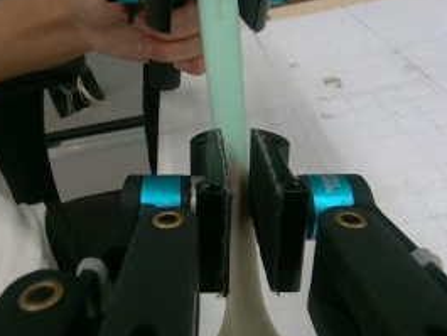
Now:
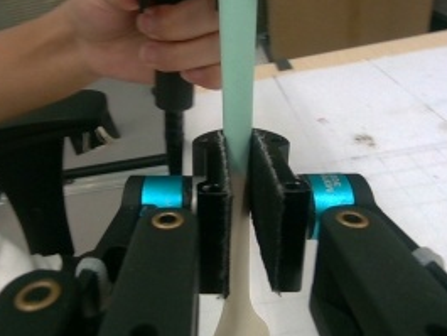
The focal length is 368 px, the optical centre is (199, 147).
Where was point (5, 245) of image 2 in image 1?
out of view
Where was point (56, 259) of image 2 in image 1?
[41, 206]
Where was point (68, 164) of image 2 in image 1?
[52, 126]
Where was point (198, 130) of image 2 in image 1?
hidden
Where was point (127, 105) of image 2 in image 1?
[110, 67]
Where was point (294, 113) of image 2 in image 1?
[267, 60]
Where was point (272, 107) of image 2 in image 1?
[246, 54]
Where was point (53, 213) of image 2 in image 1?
[36, 166]
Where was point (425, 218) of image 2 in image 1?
[382, 149]
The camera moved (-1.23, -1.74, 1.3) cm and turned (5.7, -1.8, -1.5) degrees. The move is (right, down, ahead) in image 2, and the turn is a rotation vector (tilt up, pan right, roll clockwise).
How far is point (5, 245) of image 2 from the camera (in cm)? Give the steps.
In image 1: out of view, so can't triangulate
Depth by eye ≈ 32.9 cm
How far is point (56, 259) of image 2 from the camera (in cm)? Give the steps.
In image 1: (41, 206)
Lens distortion: small
Corrected for the turn = (41, 206) rotated by (-5.7, 1.8, 1.5) degrees = (49, 239)
Disparity in y = 239 − 259 = -20 px
Pixels from centre = 239 − 147 = 92 px
Depth = (focal length × move down − pixels from centre × move ahead) ÷ disparity = (368 × (-1.74) − 92 × 1.3) ÷ (-20) = (-640.32 − 119.6) ÷ (-20) = -759.92 ÷ (-20) = 38.0 cm
